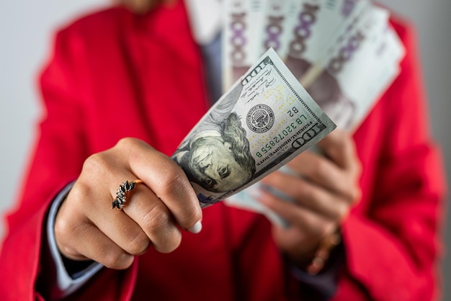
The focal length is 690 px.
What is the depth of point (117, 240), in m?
0.45
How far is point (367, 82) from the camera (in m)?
0.62
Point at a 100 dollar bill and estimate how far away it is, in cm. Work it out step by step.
Pixel: (251, 131)
Endpoints: (191, 183), (302, 88)
Size in the image = √((302 - 191)² + (183 - 88)²) = 146 px
Physical size ≈ 9.5 cm
Depth = focal length × physical size / size in the image = 690 × 9.5 / 146 = 44.9 cm
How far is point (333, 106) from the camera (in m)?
0.60
